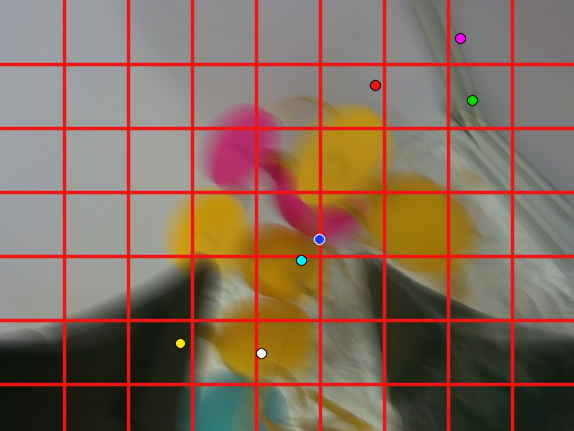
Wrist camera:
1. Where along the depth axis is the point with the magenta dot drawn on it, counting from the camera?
439mm.
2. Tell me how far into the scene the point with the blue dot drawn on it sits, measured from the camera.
385mm.
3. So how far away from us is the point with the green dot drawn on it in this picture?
554mm.
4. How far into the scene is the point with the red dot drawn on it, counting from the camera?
516mm.
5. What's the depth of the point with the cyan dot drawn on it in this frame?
236mm.
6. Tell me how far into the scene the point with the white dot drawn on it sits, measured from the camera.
314mm.
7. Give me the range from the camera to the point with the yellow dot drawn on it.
105mm.
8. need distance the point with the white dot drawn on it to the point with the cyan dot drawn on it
125mm.
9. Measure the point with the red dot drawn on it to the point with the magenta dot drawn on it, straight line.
123mm.
